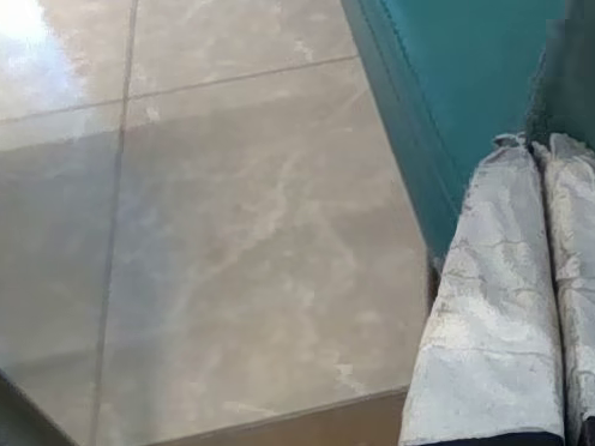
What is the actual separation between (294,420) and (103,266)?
0.360 m

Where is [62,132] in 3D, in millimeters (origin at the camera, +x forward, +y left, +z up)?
(1278, 343, 138)

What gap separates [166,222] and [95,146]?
0.674 ft

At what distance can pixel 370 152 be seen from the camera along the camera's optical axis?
113.0 cm

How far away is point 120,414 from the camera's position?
940mm

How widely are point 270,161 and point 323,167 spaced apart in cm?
7.9

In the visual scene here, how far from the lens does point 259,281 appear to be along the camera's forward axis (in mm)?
1020

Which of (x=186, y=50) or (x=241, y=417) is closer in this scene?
(x=241, y=417)

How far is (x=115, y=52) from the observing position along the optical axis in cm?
138.6

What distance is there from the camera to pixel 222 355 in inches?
37.84

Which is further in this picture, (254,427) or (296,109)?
(296,109)

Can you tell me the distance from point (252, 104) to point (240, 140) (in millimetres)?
78

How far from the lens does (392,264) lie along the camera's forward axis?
3.264 ft

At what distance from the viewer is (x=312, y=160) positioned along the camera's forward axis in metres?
1.143

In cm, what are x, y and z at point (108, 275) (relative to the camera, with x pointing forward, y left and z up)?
(107.8, 23.4, -6.6)

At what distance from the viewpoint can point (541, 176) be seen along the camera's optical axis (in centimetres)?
11.1

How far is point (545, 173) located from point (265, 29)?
4.235 ft

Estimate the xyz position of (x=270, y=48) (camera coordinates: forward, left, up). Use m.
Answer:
(1.323, 0.039, 0.288)

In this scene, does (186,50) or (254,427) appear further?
(186,50)

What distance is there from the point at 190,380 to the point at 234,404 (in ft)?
0.214

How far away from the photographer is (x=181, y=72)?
1.324 metres
